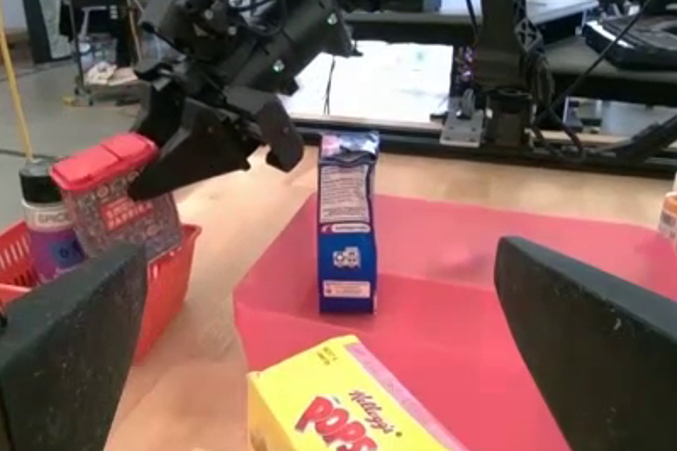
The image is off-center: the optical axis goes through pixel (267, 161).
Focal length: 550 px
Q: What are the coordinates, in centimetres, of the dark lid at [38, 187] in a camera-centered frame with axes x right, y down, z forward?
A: (-15.8, 1.8, 37.7)
